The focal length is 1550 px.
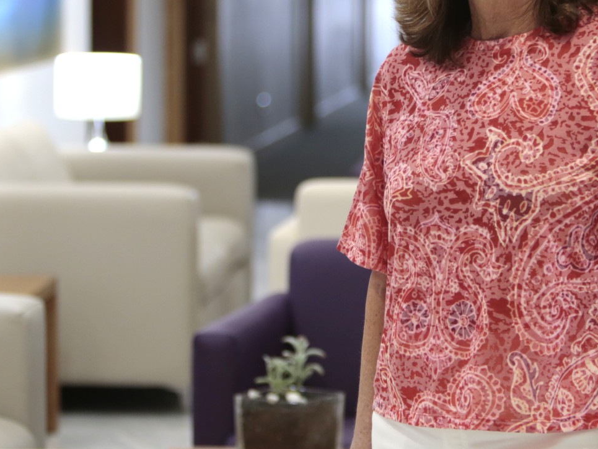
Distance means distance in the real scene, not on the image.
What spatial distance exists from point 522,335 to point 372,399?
0.89ft

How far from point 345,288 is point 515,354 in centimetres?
226

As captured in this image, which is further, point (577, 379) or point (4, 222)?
point (4, 222)

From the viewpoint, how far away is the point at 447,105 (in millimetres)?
1771

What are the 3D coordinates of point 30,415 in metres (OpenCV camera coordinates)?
(-0.65, 0.46, 3.84)

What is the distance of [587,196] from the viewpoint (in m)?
1.68

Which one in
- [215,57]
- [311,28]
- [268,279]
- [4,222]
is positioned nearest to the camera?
[4,222]

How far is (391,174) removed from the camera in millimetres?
1795

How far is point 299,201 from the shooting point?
5.52 metres

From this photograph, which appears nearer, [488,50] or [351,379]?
[488,50]

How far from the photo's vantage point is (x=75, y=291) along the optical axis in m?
5.22

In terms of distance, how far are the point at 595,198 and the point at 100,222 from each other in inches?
142

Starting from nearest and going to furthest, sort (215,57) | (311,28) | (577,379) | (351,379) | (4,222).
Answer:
(577,379)
(351,379)
(4,222)
(215,57)
(311,28)

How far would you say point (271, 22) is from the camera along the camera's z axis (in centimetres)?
1277

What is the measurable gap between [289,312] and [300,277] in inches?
3.9

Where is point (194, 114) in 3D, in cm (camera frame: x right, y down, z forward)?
(-64, -69, 971)

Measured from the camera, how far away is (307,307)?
4014 millimetres

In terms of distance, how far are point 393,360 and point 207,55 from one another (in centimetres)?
793

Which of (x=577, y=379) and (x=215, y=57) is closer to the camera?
(x=577, y=379)

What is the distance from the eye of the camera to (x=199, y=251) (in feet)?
17.6

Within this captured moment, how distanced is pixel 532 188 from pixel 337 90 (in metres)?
14.5

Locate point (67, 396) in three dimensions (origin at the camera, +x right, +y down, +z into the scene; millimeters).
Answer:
(-812, 604, 5577)

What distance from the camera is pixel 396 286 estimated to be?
71.0 inches
